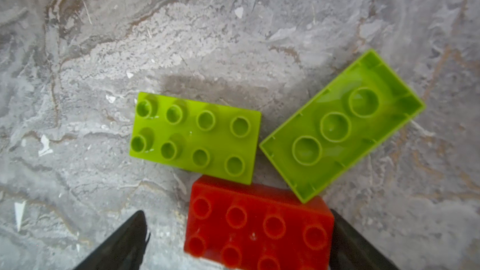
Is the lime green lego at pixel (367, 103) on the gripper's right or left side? Right.
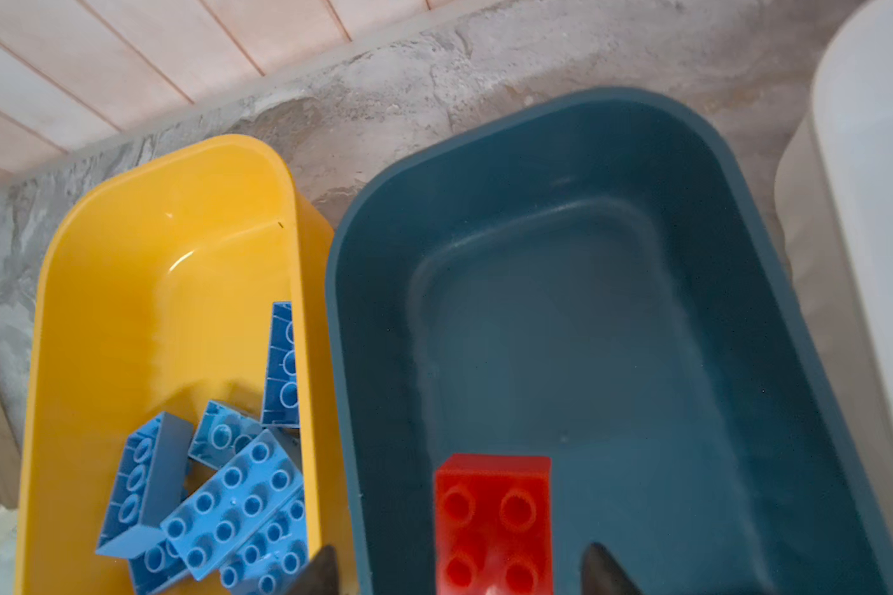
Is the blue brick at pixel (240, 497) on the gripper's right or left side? Left.
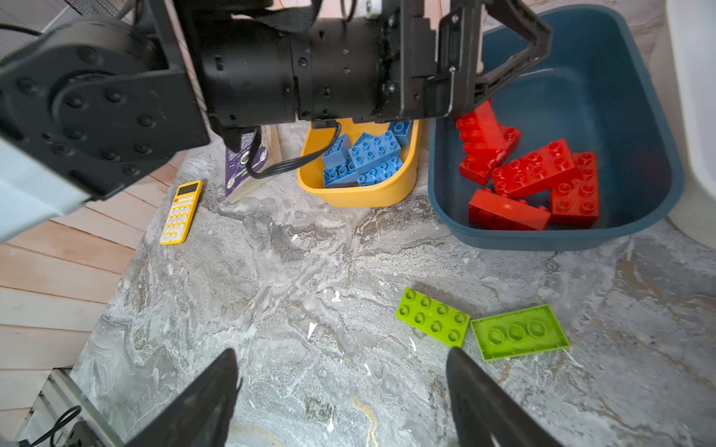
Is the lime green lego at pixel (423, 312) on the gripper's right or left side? Right.
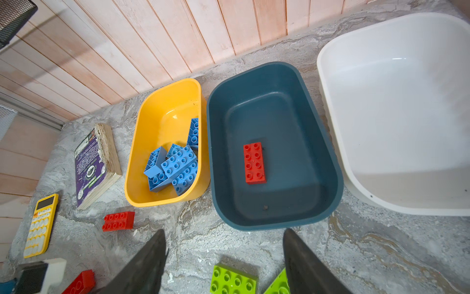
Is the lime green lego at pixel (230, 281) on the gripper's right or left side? Right.
